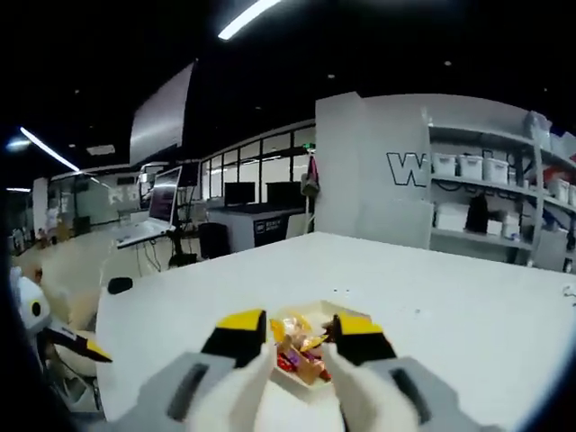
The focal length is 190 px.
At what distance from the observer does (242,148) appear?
4657 mm

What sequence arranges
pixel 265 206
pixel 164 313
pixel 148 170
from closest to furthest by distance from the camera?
pixel 164 313 → pixel 265 206 → pixel 148 170

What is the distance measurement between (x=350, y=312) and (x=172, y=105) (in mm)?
857

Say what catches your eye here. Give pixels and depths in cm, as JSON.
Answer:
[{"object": "container", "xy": [303, 352], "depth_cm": 24.2}]

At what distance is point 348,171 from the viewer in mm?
2438

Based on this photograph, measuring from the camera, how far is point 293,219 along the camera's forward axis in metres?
2.57

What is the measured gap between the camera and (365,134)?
224.8 cm

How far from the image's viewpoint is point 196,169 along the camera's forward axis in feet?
7.40

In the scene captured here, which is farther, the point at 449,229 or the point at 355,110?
the point at 355,110

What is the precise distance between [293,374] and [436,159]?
6.916ft

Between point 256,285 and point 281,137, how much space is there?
12.960 feet

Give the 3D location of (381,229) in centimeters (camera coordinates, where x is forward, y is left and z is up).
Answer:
(100.9, -48.0, -1.6)

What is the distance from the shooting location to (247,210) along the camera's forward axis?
2.53 meters

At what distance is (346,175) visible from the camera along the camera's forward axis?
2464 millimetres

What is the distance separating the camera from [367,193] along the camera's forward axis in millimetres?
2434

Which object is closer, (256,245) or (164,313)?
(164,313)

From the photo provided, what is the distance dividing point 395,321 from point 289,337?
235 millimetres

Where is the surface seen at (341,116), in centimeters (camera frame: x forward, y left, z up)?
(233.5, -63.6, 159.2)
